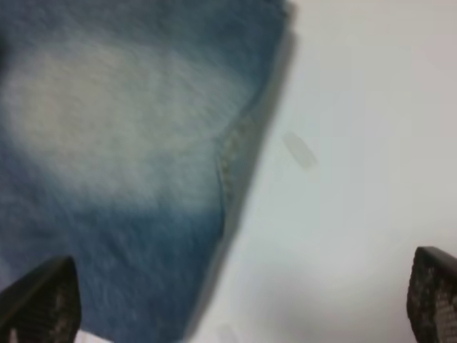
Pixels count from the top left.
(1) fingers to the shorts near (122, 179) how far
Solution: 154 millimeters.
